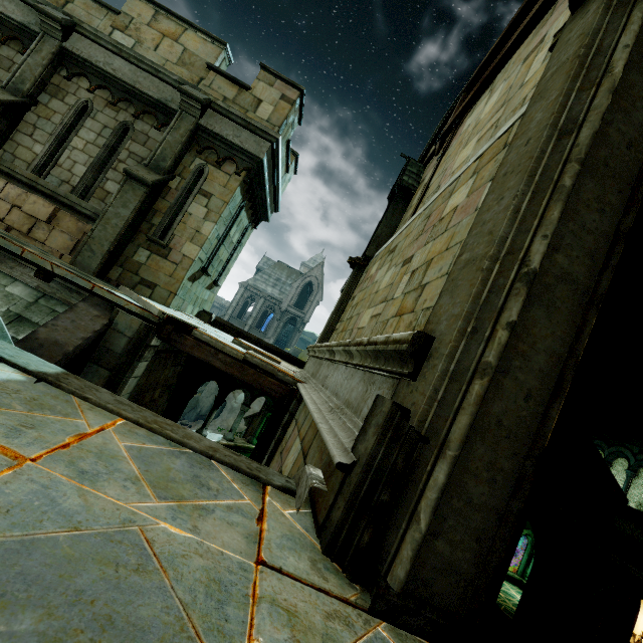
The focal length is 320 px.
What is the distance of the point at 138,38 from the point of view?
784 cm

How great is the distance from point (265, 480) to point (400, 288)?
339 centimetres

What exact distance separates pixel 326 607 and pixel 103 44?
11.2 metres

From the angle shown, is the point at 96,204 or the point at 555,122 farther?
the point at 96,204

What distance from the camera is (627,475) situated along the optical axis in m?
12.4

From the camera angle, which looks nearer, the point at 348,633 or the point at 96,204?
the point at 348,633

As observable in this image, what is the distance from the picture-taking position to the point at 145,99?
7.83 meters

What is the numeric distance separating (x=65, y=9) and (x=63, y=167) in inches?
151

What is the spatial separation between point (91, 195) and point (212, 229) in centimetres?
283

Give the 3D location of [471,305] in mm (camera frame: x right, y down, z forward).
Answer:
(854, -89, 1828)

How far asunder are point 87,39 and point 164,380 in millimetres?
8663

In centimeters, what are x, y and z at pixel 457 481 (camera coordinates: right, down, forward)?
(67, 79, 158)

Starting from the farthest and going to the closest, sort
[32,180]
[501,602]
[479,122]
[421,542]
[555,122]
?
[501,602] → [32,180] → [479,122] → [555,122] → [421,542]

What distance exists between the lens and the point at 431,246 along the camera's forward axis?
14.2 feet

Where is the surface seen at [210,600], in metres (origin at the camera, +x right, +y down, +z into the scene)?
(-0.38, 0.96, 1.11)

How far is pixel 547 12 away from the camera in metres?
5.92

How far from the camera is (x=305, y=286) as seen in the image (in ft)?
187

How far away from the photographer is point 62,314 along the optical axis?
209 inches

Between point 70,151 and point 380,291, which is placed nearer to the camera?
point 380,291

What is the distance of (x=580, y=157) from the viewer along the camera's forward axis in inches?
70.5

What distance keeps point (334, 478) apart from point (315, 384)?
3649 millimetres

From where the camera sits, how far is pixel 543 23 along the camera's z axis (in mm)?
5863

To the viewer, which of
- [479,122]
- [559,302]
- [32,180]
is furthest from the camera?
[32,180]
